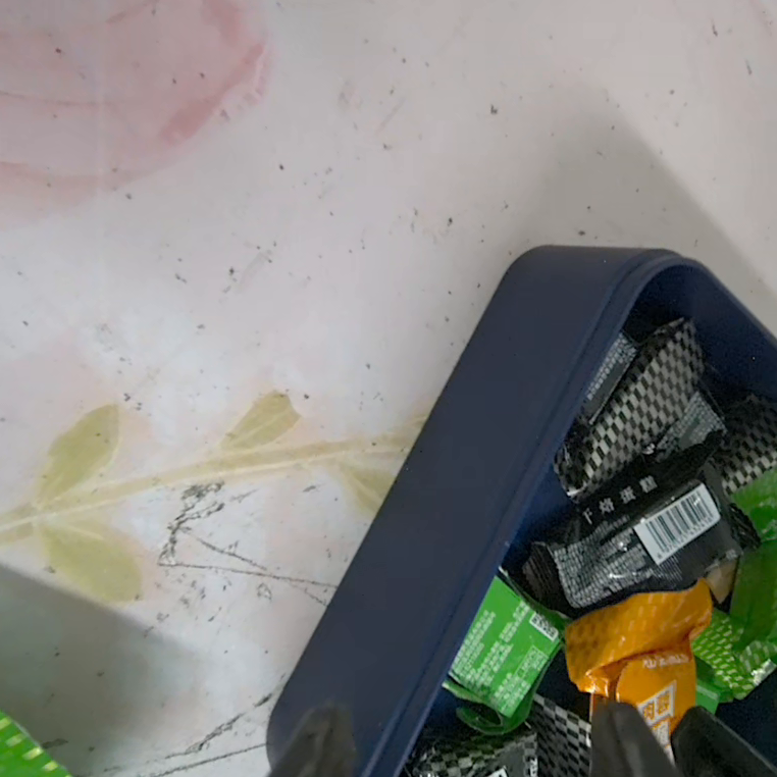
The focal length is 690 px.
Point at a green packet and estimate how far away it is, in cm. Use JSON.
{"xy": [509, 646], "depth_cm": 22.2}
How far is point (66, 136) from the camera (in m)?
0.16
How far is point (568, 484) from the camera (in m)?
0.23
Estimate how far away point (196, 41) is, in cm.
17.2
